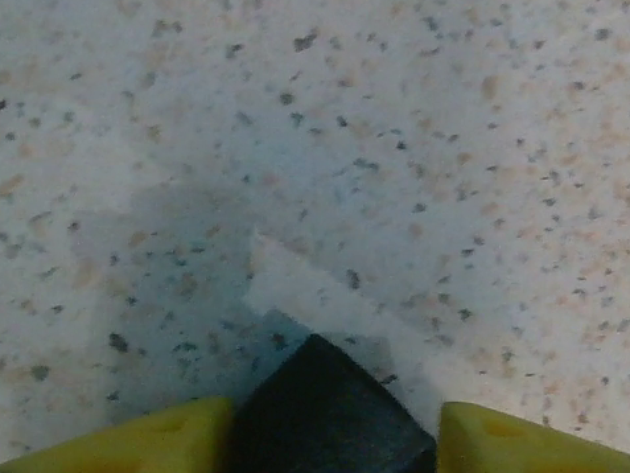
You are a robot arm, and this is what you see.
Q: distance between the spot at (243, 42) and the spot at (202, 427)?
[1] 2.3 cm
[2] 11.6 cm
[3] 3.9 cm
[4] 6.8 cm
4
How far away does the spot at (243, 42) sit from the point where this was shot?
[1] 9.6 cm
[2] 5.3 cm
1
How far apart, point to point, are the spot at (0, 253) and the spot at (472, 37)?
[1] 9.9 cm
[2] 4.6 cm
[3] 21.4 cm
1
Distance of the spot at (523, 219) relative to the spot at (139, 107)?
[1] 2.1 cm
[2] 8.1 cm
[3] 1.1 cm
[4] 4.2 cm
2
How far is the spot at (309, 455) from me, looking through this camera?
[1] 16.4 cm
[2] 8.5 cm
2
